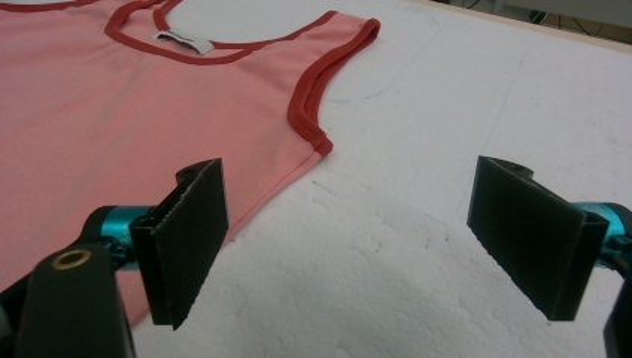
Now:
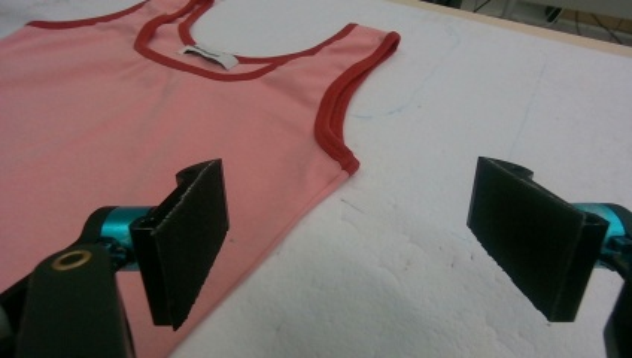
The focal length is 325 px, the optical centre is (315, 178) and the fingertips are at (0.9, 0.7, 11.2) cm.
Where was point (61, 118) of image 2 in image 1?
[20, 100]
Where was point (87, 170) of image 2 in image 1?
[44, 152]
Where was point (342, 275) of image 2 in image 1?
[309, 257]
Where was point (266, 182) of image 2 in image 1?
[234, 164]
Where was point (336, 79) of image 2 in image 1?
[312, 64]
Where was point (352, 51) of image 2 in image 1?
[331, 37]
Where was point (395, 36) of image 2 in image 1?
[375, 23]
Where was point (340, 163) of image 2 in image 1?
[313, 144]
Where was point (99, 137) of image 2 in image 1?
[59, 119]
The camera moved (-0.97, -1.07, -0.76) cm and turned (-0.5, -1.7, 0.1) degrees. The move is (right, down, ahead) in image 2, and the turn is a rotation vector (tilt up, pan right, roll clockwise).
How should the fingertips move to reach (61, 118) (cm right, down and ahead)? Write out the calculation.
In image 1: (20, 100)
Lens distortion: small
With the camera's turn undone = (20, 100) rotated by (0.5, 1.7, -0.1) degrees = (36, 100)
Shift in x = 36 - 61 = -25 px
Pixels from centre = 36 - 315 = -279 px
Depth = (focal length · move right - pixels from centre · move ahead) / shift = (325 · (-0.97) - (-279) · (-0.76)) / (-25) = (-315.25 - 212.04) / (-25) = -527.29 / (-25) = 21.1 cm
Right of the camera ≈ -16.7 cm
Down from the camera ≈ -3.9 cm
Offset = (right, down, depth) - fingertips = (-16.7, -3.9, 21.1) - (0.9, 0.7, 11.2) = (-17.6, -4.6, 9.9) cm
If I closed now, would that point be between the fingertips? no
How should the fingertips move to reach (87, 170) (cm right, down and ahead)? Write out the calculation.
In image 1: (44, 152)
Lens distortion: small
With the camera's turn undone = (44, 152) rotated by (0.5, 1.7, -0.1) degrees = (60, 150)
Shift in x = 60 - 87 = -27 px
Pixels from centre = 60 - 315 = -255 px
Depth = (focal length · move right - pixels from centre · move ahead) / shift = (325 · (-0.97) - (-255) · (-0.76)) / (-27) = (-315.25 - 193.8) / (-27) = -509.05 / (-27) = 18.9 cm
Right of the camera = (x - centre x) · depth / focal length = (87 - 315) · 18.9 / 325 = -13.3 cm
Down from the camera = (y - centre y) · depth / focal length = (170 - 178) · 18.9 / 325 = -0.5 cm
Offset = (right, down, depth) - fingertips = (-13.3, -0.5, 18.9) - (0.9, 0.7, 11.2) = (-14.2, -1.2, 7.7) cm
If I closed now, would that point be between the fingertips? no
